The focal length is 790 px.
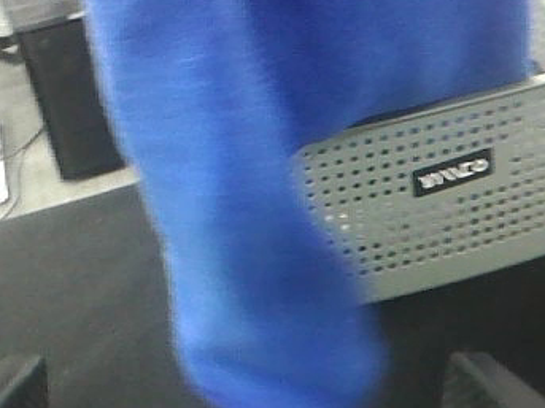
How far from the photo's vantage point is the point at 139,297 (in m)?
0.551

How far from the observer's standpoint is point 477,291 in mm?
511

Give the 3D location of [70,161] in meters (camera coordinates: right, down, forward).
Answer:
(-0.539, -0.115, 2.105)

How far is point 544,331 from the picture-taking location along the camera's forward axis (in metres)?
0.478

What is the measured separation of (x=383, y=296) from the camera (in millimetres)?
502

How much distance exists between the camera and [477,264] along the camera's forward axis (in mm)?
508

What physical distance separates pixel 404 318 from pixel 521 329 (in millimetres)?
69

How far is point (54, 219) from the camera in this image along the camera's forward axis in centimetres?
64.2

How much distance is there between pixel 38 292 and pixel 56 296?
15 millimetres

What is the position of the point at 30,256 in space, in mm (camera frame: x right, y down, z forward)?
(-187, 41, 609)

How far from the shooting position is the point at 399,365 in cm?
47.2

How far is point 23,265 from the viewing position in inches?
23.60

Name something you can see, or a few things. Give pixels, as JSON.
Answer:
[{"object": "basket", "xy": [480, 186]}, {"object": "hanging towel", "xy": [289, 91]}]
